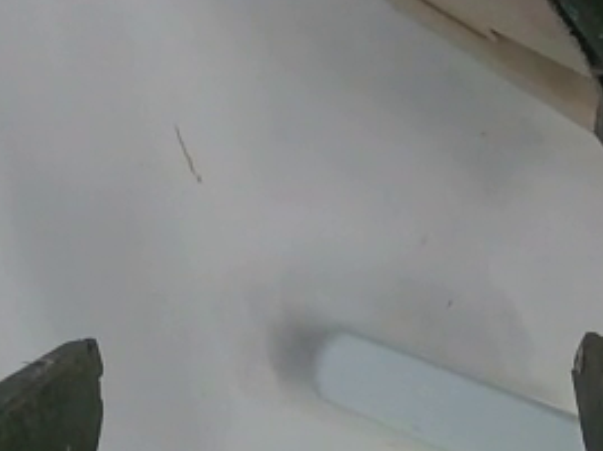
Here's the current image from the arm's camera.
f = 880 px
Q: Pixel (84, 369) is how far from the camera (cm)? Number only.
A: 14.6
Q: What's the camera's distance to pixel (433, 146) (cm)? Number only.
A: 35.7
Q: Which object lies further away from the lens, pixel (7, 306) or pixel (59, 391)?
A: pixel (7, 306)
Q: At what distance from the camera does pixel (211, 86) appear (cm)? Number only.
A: 36.8
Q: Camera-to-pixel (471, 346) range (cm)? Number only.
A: 34.5
